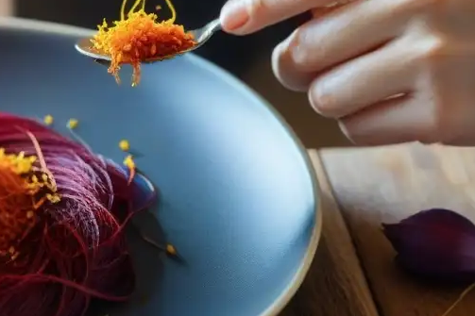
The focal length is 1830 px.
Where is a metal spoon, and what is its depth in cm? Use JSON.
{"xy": [196, 36], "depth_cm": 76.9}
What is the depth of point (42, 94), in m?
0.82
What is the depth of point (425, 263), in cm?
72.0
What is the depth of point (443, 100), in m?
0.72
